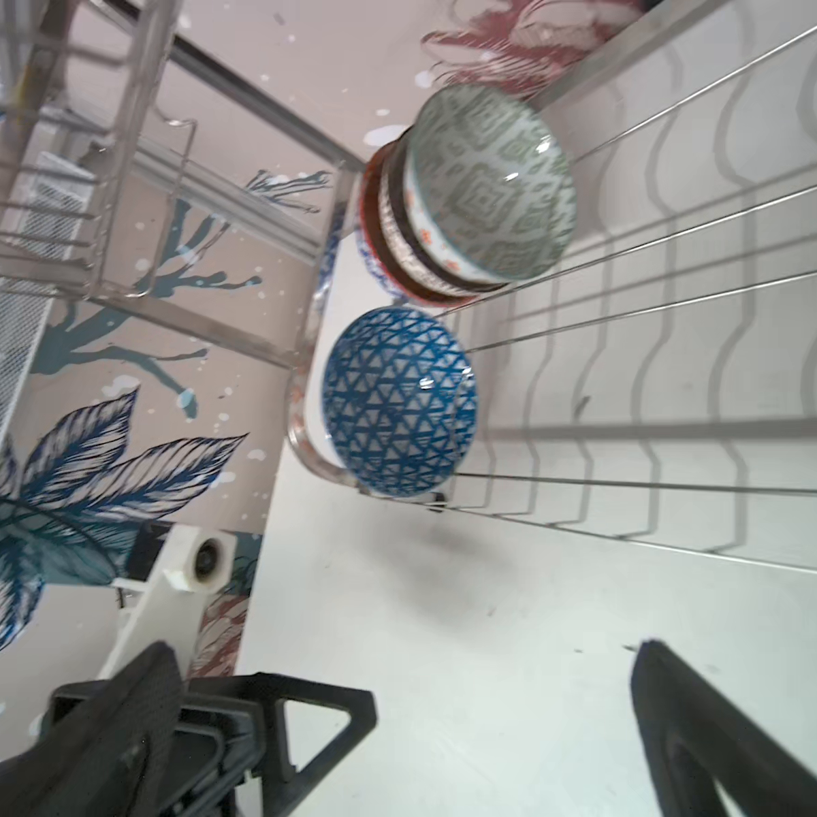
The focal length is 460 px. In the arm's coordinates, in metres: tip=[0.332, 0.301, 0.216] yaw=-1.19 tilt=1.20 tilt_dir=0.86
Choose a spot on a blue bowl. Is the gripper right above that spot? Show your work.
Blue bowl: pixel (397, 404)
Going straight down, the gripper lands at: (741, 668)
Offset right in the image ≈ -0.152 m
Offset up in the image ≈ 0.165 m
Image right, in the arm's axes = (cos(yaw), sin(yaw)) = (cos(-1.19), sin(-1.19)) = (0.372, -0.928)
Image up, in the arm's axes = (-sin(yaw), cos(yaw)) = (0.928, 0.372)
Move = offset right × image right + offset up × image up = -0.152 × (0.372, -0.928) + 0.165 × (0.928, 0.372) = (0.097, 0.202) m
Target = tip + move = (0.332, 0.301) + (0.097, 0.202) = (0.429, 0.503) m
Distance to move = √(0.097² + 0.202²) = 0.224 m
Lined up (within 0.02 m)? 0.224 ≥ 0.02, so no
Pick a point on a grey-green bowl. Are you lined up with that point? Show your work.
Grey-green bowl: pixel (491, 184)
Going straight down, the gripper lands at: (741, 668)
Offset right in the image ≈ -0.039 m
Offset up in the image ≈ 0.281 m
Image right, in the arm's axes = (cos(yaw), sin(yaw)) = (cos(-1.19), sin(-1.19)) = (0.372, -0.928)
Image up, in the arm's axes = (-sin(yaw), cos(yaw)) = (0.928, 0.372)
Move = offset right × image right + offset up × image up = -0.039 × (0.372, -0.928) + 0.281 × (0.928, 0.372) = (0.246, 0.141) m
Target = tip + move = (0.332, 0.301) + (0.246, 0.141) = (0.578, 0.442) m
Distance to move = √(0.246² + 0.141²) = 0.284 m
Lined up (within 0.02 m)? 0.284 ≥ 0.02, so no
